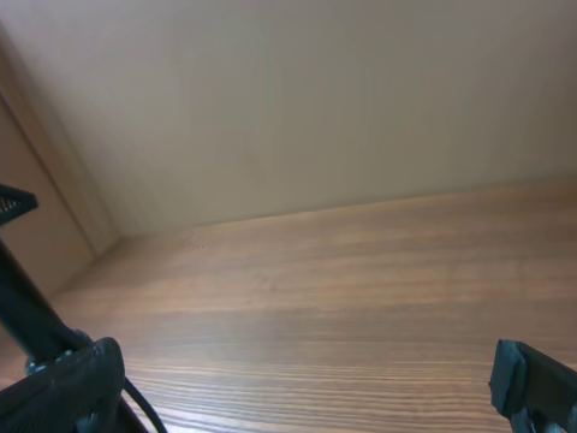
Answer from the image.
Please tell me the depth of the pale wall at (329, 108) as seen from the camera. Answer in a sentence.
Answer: The camera is 0.907 meters from the pale wall at (329, 108).
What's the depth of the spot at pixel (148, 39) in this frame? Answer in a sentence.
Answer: I'd estimate 0.950 meters.
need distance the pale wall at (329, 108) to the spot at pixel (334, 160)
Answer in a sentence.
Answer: It's about 0.129 meters.
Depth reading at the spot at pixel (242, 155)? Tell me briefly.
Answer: Close to 1.037 meters.
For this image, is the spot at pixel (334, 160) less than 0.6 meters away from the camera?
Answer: Nope.
